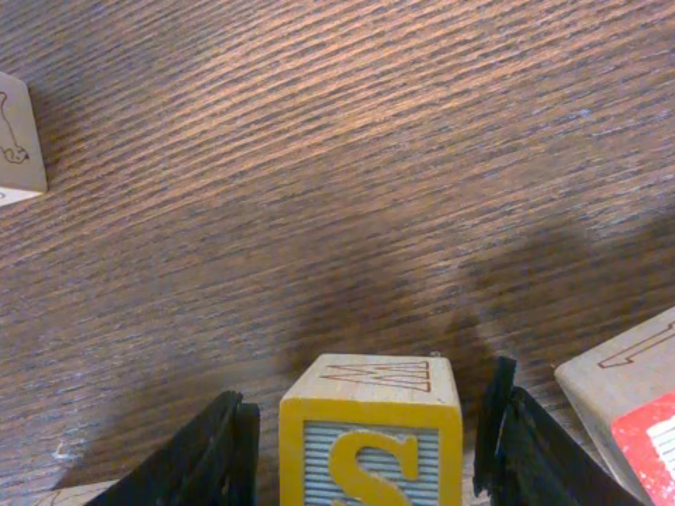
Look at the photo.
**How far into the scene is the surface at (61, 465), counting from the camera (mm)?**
around 122 mm

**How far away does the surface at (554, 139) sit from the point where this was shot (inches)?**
around 3.9 in

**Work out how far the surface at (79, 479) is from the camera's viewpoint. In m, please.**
around 0.121 m

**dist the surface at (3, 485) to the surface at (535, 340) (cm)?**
around 14.4 cm

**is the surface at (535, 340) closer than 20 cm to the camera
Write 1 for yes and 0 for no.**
1

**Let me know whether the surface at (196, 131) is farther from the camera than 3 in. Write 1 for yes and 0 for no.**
1

